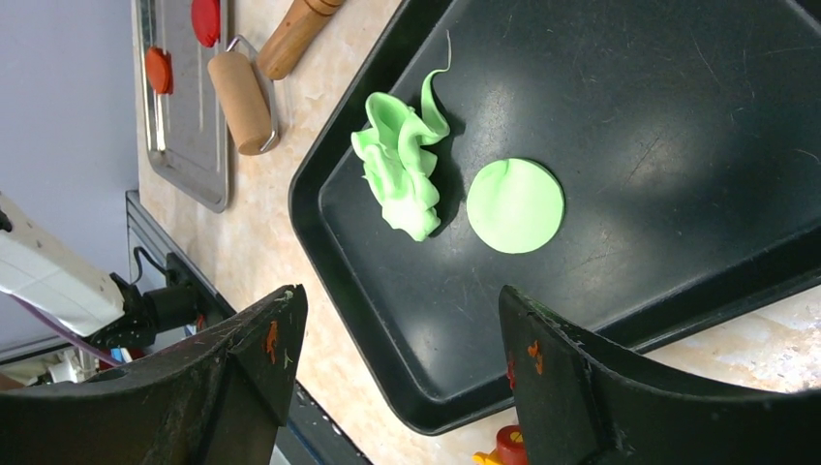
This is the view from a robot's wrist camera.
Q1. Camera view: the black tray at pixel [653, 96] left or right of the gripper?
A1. right

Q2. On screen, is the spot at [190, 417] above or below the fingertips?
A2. below

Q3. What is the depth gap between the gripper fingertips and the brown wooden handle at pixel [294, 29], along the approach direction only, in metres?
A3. 0.259 metres

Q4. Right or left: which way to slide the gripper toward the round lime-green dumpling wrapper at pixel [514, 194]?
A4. right

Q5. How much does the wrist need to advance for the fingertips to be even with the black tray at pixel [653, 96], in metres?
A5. 0.099 metres

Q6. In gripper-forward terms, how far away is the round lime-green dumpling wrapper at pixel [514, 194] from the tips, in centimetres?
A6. 10.0 centimetres

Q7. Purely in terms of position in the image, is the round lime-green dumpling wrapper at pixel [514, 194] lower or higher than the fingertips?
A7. higher

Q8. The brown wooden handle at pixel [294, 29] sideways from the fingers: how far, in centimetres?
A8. left 8.8 centimetres

